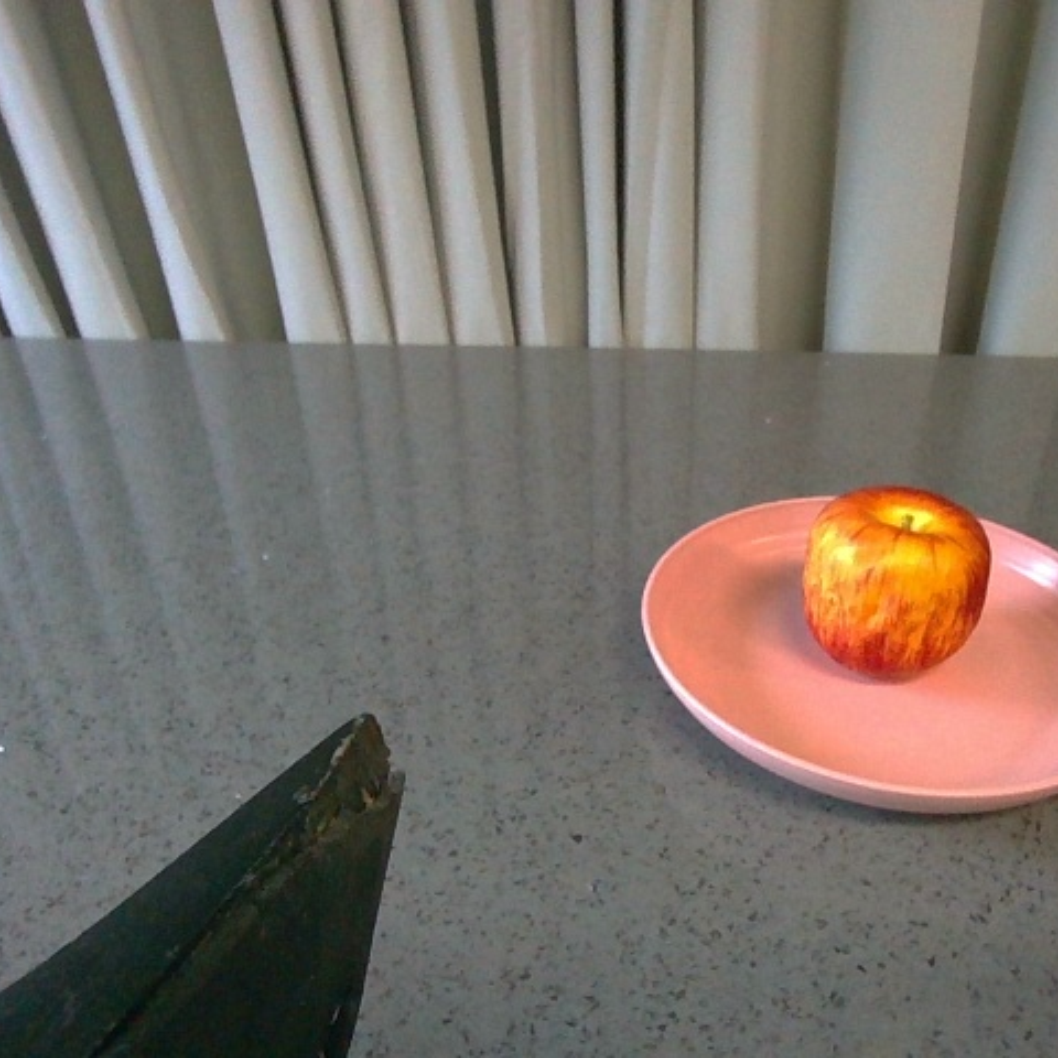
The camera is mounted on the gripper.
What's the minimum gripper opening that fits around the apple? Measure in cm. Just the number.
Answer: 6.7
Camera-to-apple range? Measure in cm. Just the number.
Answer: 30.8
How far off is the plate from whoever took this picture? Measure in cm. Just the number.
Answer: 31.5
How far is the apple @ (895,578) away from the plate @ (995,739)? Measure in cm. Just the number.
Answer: 7.0
